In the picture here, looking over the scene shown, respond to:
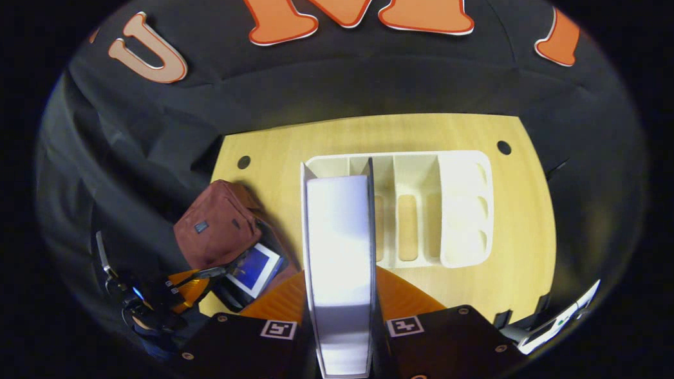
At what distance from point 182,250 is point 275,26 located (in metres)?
0.653

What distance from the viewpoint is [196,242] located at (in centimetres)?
46.7

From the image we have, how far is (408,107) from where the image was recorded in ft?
1.716

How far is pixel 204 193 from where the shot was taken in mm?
510

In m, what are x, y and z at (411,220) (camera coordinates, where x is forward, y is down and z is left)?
(0.473, 0.085, -0.177)

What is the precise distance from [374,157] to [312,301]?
1.013 feet

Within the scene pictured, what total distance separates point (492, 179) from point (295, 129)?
634 mm

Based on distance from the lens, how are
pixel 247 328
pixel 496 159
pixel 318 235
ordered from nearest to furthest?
pixel 247 328, pixel 318 235, pixel 496 159

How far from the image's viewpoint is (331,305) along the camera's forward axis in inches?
3.76

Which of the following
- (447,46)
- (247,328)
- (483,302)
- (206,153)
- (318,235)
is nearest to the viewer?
(247,328)

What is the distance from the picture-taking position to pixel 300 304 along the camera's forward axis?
0.092m

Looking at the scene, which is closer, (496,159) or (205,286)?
(205,286)

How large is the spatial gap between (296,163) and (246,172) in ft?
0.587

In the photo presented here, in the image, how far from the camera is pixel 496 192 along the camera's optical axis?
1.454 feet

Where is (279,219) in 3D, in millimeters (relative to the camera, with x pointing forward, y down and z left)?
(552, 95, 156)

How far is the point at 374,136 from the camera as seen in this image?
583 mm

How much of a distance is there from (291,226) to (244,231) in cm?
12.7

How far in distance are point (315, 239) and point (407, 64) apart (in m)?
0.390

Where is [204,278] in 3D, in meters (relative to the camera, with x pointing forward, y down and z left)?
(0.260, 0.167, 0.214)

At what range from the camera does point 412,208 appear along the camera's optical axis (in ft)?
1.578

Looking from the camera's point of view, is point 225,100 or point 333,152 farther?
point 333,152

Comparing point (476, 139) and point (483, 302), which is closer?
point (483, 302)

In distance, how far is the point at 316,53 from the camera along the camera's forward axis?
29.4 cm
